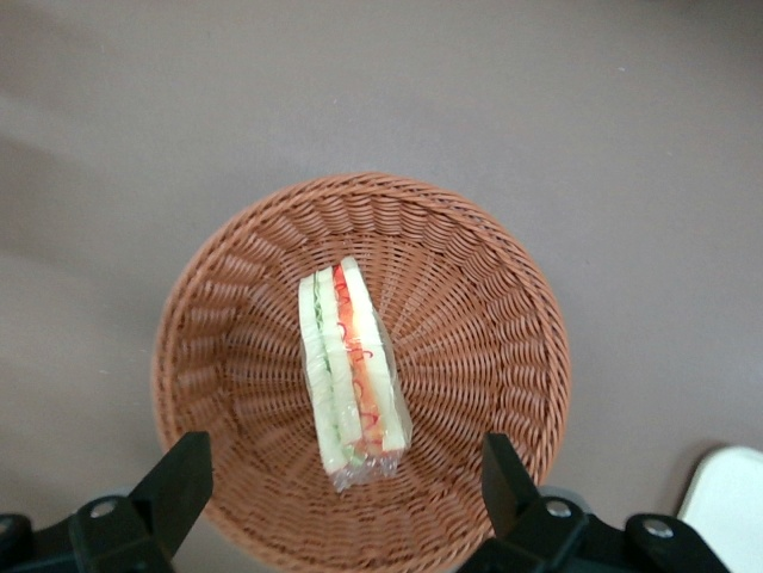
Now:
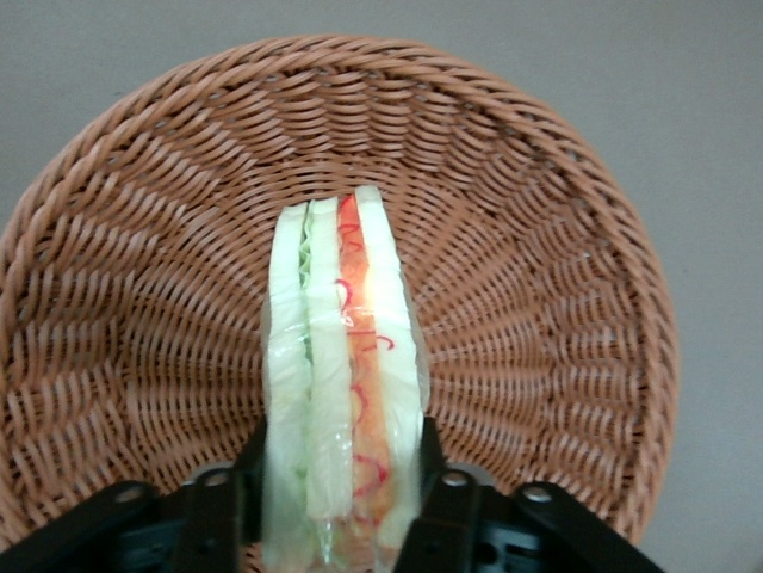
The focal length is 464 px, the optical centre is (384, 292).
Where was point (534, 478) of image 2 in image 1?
[499, 419]
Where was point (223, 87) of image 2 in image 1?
[261, 222]
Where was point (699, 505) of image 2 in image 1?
[626, 421]
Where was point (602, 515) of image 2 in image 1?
[535, 433]
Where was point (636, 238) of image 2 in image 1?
[524, 261]
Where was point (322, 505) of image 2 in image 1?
[352, 441]
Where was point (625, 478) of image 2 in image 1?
[545, 409]
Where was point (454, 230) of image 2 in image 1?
[417, 270]
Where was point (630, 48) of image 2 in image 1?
[520, 117]
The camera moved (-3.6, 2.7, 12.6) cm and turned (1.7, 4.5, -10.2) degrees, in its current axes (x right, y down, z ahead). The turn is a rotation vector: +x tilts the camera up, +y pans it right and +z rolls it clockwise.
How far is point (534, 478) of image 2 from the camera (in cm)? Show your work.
In image 1: (499, 419)
Lens distortion: small
Without the rotation = (499, 419) rotated by (-1.7, -4.5, 10.2) degrees = (437, 447)
Disparity in x = 437 - 534 = -97 px
Pixels from centre = 437 - 384 = 53 px
Depth = (focal length · move right - pixels from centre · move ahead) / disparity = (464 · (-3.6) - 53 · 12.6) / (-97) = (-1670.4 - 667.8) / (-97) = -2338.2 / (-97) = 24.1 cm
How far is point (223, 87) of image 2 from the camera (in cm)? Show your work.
In image 1: (261, 222)
Lens distortion: small
Without the rotation = (261, 222) rotated by (-1.7, -4.5, 10.2) degrees = (236, 210)
Disparity in y = 210 - 87 = 123 px
Pixels from centre = 210 - 292 = -82 px
Depth = (focal length · move down - pixels from centre · move ahead) / disparity = (464 · 2.7 - (-82) · 12.6) / 123 = (1252.8 - (-1033.2)) / 123 = 2286 / 123 = 18.6 cm
